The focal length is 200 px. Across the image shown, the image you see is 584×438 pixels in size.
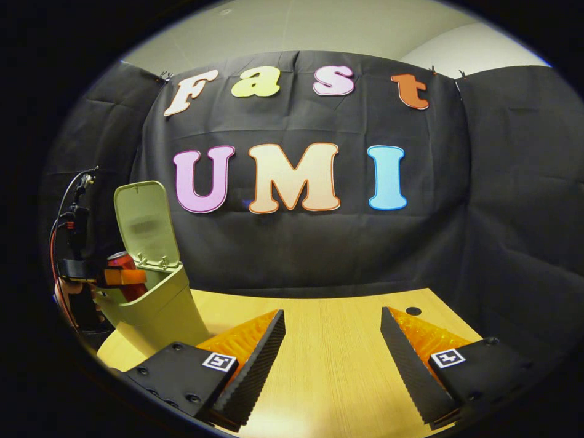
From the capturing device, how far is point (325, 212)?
2.581 ft

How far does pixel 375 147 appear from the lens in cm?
76.3

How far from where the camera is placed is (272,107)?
2.583 ft

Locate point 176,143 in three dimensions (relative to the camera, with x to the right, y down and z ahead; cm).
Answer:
(-57.6, -42.0, 79.9)

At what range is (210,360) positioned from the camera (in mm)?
62

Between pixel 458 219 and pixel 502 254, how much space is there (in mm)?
314

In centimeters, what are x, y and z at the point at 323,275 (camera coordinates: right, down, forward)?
(12.8, 26.5, 81.0)

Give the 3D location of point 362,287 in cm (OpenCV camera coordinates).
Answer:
(30.7, 34.2, 80.8)

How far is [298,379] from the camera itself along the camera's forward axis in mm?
300

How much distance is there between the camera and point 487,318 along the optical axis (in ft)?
1.619

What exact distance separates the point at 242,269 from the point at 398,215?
0.715 meters

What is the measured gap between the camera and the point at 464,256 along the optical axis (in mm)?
747

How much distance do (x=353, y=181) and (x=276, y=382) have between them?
800 millimetres

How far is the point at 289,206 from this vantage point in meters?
0.795

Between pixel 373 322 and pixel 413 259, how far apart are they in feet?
1.509

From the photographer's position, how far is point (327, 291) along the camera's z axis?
32.25 inches

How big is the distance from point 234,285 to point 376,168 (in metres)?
0.845

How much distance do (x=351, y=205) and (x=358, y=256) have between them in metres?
0.245
